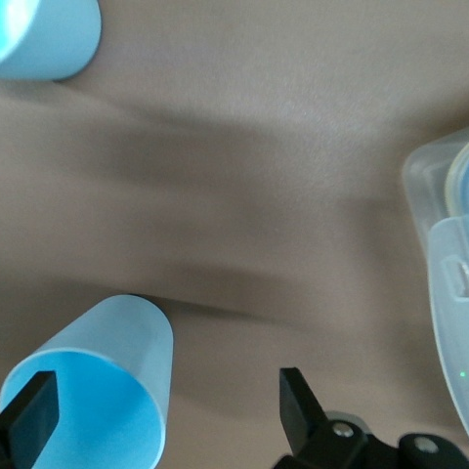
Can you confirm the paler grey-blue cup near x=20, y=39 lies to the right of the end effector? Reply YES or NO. NO
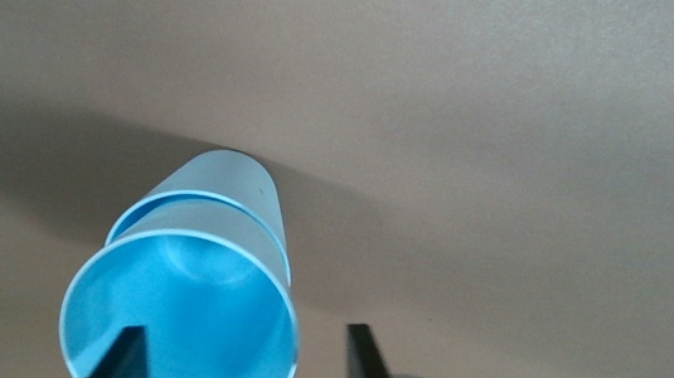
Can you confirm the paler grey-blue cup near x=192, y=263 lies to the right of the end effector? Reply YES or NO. NO
